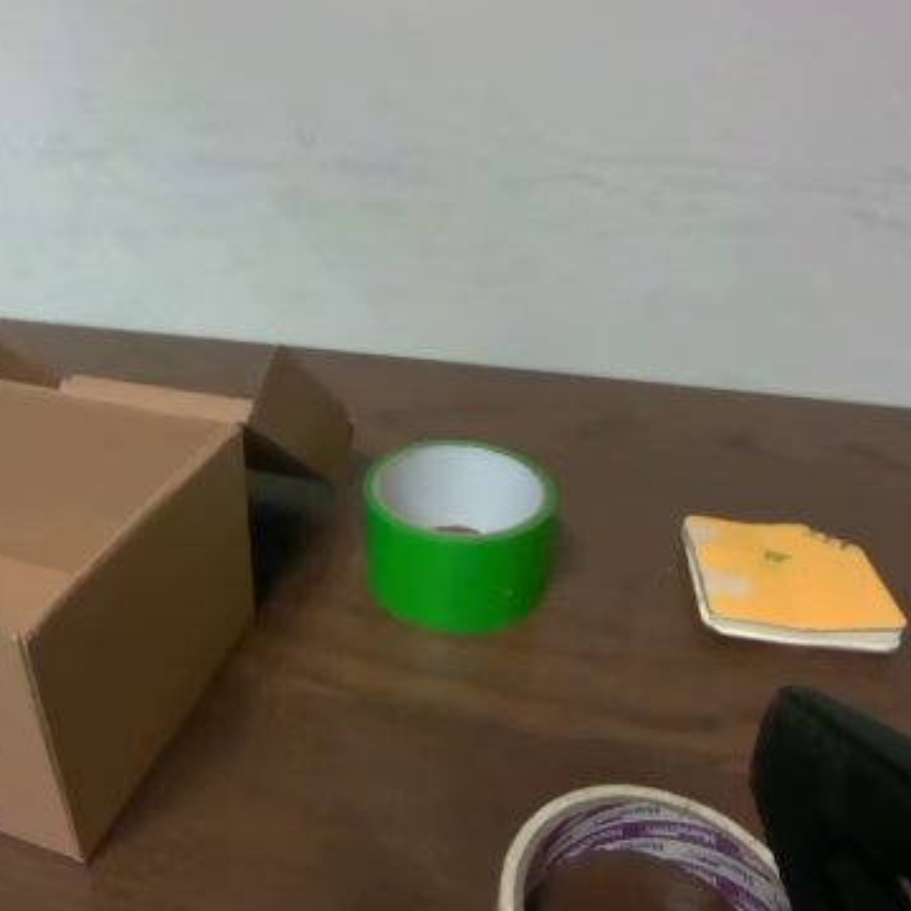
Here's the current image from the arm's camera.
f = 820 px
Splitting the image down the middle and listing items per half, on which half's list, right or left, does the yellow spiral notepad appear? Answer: Right.
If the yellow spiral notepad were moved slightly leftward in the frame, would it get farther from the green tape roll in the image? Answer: No.
